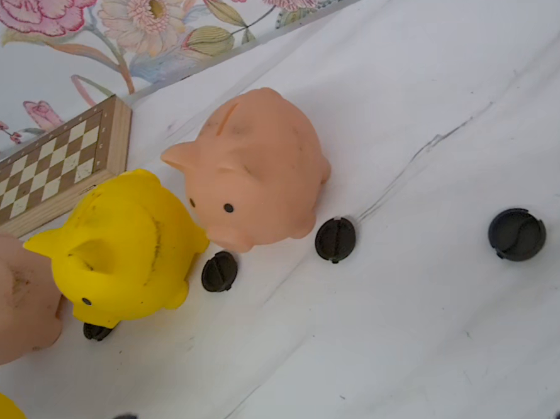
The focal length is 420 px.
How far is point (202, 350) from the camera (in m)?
0.35
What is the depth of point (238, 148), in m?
0.29
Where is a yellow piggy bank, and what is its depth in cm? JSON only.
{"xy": [127, 244], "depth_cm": 31.9}
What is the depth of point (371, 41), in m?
0.45
